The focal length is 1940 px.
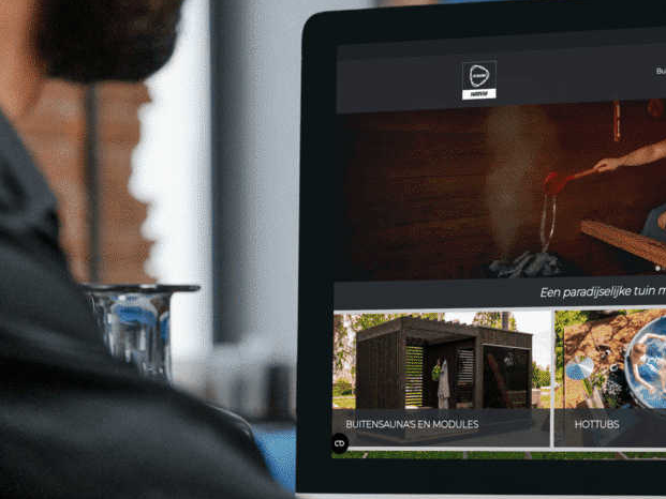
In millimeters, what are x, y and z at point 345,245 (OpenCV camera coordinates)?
(9, -2, 1265)

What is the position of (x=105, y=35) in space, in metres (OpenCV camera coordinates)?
(-0.09, -0.09, 0.84)

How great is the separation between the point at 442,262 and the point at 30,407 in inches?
24.1

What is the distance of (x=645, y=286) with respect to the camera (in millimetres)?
1169

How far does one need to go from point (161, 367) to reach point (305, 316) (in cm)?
11

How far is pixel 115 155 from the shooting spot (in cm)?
551

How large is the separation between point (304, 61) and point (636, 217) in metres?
0.25

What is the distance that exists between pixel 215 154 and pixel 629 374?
5.41 meters

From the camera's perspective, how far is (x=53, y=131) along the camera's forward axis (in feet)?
17.1

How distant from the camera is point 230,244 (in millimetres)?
6551

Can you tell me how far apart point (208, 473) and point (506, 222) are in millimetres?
585

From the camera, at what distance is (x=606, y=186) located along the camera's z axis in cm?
119

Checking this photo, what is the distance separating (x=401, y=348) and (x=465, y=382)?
50 mm

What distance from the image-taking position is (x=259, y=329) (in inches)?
257

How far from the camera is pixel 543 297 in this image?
120cm

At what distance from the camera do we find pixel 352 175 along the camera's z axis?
4.17ft

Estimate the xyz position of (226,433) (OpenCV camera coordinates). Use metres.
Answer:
(-0.04, 0.06, 0.68)

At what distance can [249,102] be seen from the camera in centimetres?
655
